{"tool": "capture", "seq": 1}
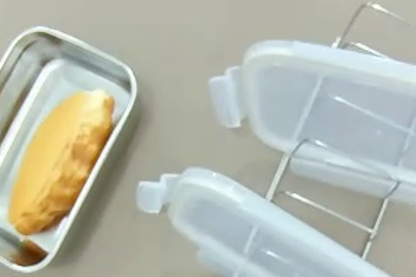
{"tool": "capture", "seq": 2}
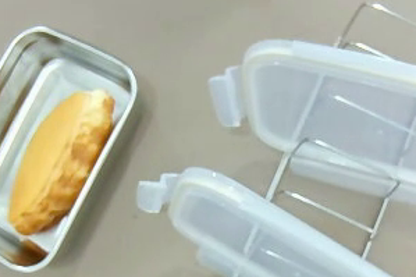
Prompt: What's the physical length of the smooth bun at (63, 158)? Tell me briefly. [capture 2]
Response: 13.9 cm end to end.

